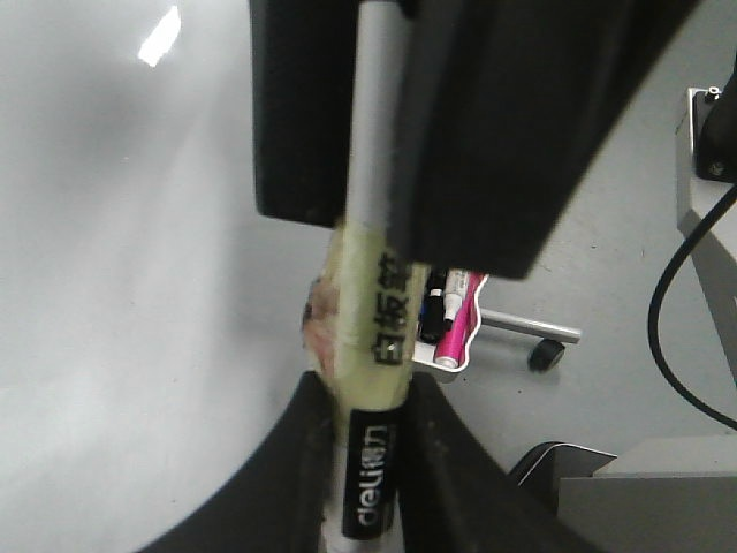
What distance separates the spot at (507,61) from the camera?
Maybe 7.2 centimetres.
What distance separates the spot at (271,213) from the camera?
Maybe 11.5 centimetres.
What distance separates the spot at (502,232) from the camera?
Maybe 8.0 centimetres.
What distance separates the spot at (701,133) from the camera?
Maybe 40.6 centimetres.
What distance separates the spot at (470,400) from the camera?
Maybe 108.2 centimetres.
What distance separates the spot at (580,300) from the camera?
Maybe 119.8 centimetres.
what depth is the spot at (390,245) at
Approximately 8.9 centimetres.
